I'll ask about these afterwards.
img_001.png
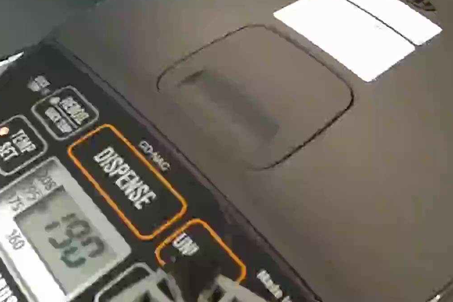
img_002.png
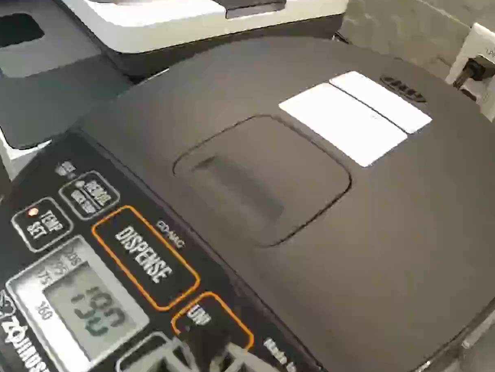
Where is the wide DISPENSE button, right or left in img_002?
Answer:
Left.
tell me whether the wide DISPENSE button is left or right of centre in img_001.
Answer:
Left.
